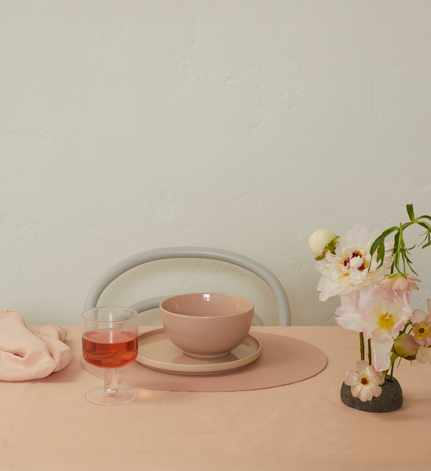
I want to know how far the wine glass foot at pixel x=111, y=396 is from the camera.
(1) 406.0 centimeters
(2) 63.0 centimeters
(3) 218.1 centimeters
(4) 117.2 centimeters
4
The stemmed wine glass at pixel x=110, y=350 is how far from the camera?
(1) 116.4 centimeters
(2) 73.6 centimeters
1
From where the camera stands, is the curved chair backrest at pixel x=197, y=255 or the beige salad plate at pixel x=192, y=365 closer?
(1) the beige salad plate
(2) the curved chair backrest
1
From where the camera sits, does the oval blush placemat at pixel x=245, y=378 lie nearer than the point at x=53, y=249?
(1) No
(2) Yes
2
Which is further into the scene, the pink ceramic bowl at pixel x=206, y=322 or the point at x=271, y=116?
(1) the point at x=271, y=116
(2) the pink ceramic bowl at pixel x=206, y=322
1
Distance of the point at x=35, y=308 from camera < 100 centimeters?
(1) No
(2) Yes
1
